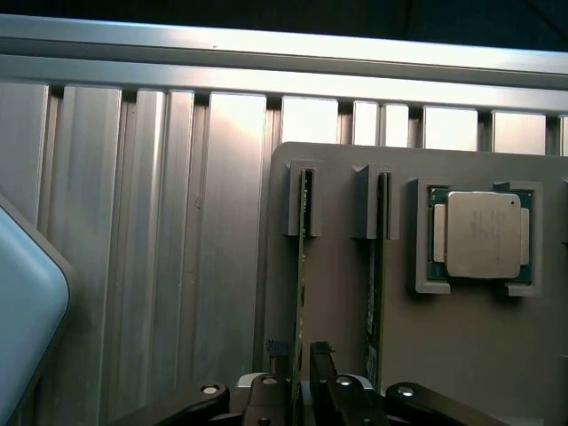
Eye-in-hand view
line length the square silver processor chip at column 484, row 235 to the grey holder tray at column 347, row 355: 3.6 inches
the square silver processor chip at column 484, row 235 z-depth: 6.7 inches
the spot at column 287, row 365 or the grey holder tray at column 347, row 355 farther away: the grey holder tray at column 347, row 355
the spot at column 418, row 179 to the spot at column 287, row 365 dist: 4.4 inches
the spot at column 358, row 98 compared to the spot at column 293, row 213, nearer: the spot at column 293, row 213
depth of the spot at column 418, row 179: 6.9 inches
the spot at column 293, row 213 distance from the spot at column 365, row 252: 1.9 inches
